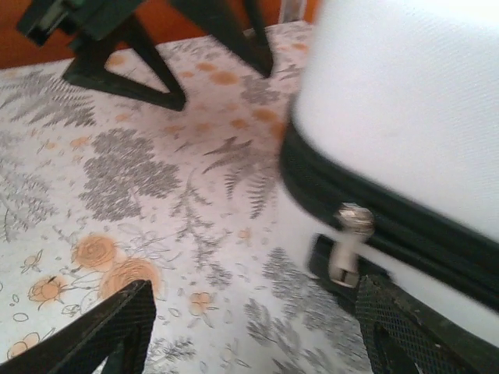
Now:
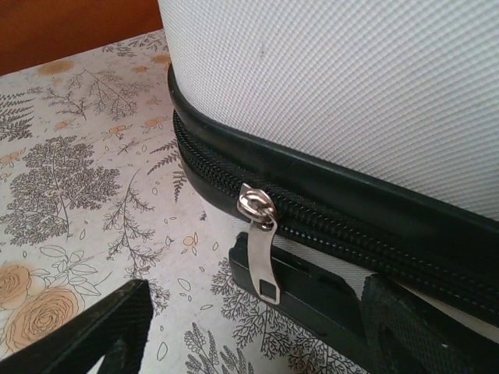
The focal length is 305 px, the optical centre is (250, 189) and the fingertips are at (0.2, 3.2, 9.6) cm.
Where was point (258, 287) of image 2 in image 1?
[336, 274]
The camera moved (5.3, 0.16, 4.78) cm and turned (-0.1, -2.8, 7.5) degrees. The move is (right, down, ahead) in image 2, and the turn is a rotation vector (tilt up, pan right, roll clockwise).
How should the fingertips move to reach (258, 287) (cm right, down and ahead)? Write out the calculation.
Match in image 1: (336, 274)
Lens distortion: small
Corrected for the turn = (336, 274) rotated by (0.1, 2.8, -7.5) degrees = (363, 262)
Shift in x = 363 - 258 = 105 px
Pixels from centre = 363 - 250 = 113 px
Depth = (focal length · move right - pixels from centre · move ahead) / shift = (305 · 5.3 - 113 · 4.78) / 105 = (1616.5 - 540.14) / 105 = 1076.36 / 105 = 10.3 cm
Right of the camera = (x - centre x) · depth / focal length = (258 - 250) · 10.3 / 305 = 0.3 cm
Down from the camera = (y - centre y) · depth / focal length = (287 - 189) · 10.3 / 305 = 3.3 cm
Offset = (right, down, depth) - fingertips = (0.3, 3.3, 10.3) - (0.2, 3.2, 9.6) = (0.1, 0.1, 0.7) cm
Between the fingers? maybe
